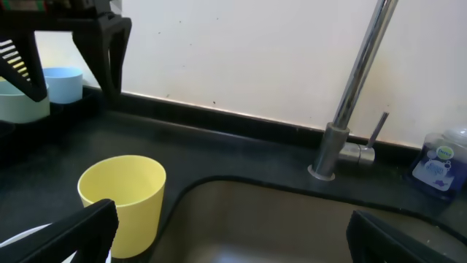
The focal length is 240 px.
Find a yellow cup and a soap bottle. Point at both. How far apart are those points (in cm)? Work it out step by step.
Yellow cup: at (124, 179), depth ~ 26.2 cm
Soap bottle: at (436, 174), depth ~ 41.1 cm
Gap in the image plane ~ 47.4 cm
Depth gap = 41.1 - 26.2 = 14.9 cm
Straight-line distance = sqrt(gap in the image plane**2 + depth gap**2) = sqrt(47.4**2 + 14.9**2) = 49.7 cm
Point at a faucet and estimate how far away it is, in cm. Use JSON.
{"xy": [334, 148], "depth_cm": 39.2}
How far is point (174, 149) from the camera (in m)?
0.427
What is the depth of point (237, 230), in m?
0.355
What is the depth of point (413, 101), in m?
0.460
